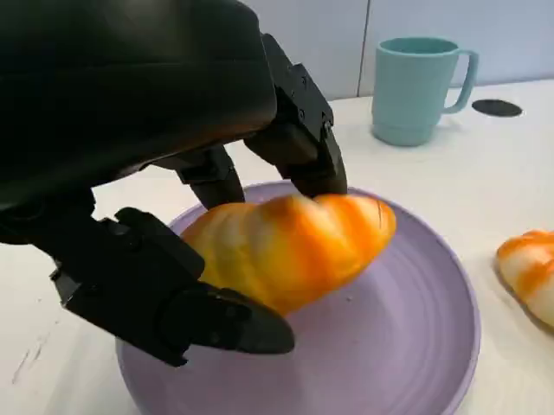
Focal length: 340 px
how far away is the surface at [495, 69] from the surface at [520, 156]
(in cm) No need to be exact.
Roughly 22 cm in a straight line.

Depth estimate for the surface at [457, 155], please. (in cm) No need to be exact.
34 cm from the camera.

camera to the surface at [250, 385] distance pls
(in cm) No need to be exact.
That's 17 cm.

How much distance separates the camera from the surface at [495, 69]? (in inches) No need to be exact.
That's 19 in.

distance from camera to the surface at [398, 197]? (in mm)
Around 289 mm.

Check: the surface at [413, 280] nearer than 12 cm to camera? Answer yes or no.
No

